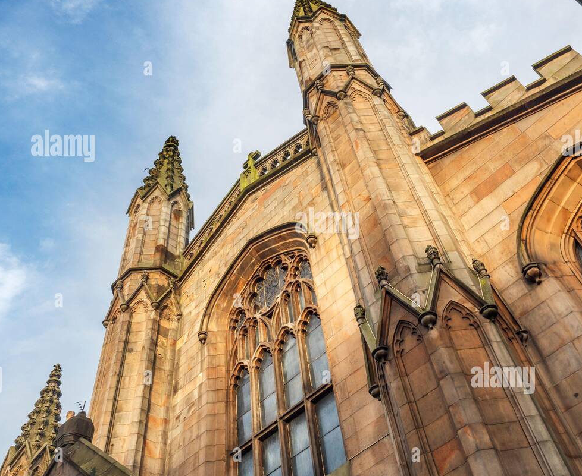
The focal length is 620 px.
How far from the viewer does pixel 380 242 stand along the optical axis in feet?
26.7

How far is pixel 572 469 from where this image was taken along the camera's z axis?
5.43 m

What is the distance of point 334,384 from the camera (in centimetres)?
919

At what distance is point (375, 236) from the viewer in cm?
832

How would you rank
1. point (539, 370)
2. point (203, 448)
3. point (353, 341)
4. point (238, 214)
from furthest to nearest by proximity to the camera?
1. point (238, 214)
2. point (203, 448)
3. point (353, 341)
4. point (539, 370)

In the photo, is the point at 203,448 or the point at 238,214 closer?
the point at 203,448

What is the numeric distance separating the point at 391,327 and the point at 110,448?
694 cm

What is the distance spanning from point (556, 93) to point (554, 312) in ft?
14.6

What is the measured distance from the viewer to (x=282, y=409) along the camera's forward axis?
10371mm

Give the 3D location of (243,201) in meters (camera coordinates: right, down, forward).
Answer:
(-1.16, -0.90, 15.52)

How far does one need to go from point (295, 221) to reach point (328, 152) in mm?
2372

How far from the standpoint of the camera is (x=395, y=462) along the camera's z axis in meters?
7.33

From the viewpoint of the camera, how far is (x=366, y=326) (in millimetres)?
7360

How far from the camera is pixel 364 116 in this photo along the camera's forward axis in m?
11.3

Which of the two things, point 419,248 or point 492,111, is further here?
point 492,111

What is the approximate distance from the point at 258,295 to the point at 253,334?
1014 millimetres

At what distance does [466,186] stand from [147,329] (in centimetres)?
797

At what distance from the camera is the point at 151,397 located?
12.6 m

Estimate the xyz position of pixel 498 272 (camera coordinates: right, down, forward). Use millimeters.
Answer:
(2804, 465, 8240)

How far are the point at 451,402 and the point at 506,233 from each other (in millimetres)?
3639

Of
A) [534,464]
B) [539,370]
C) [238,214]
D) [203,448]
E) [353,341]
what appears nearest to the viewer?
[534,464]

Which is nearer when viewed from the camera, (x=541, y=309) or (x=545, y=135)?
(x=541, y=309)

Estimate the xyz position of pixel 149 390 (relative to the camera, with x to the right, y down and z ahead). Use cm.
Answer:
(-285, 308, 1270)
